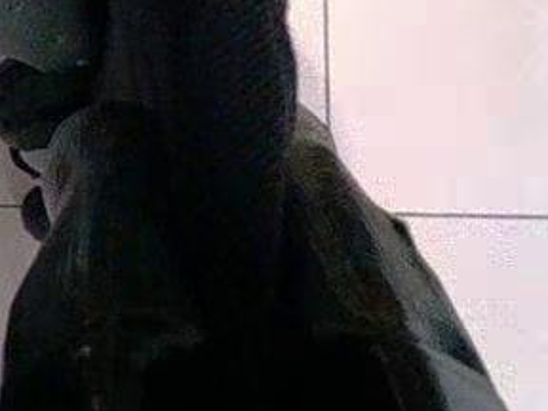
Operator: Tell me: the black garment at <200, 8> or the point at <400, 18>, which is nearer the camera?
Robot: the black garment at <200, 8>
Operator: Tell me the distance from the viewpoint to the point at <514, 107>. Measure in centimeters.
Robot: roughly 78 cm
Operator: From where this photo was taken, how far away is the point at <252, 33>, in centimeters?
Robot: roughly 6 cm
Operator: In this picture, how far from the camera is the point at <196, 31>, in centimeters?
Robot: roughly 6 cm
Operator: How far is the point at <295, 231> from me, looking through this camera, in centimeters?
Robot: roughly 7 cm
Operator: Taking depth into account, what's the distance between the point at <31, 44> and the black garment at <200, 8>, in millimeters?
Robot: roughly 295 mm
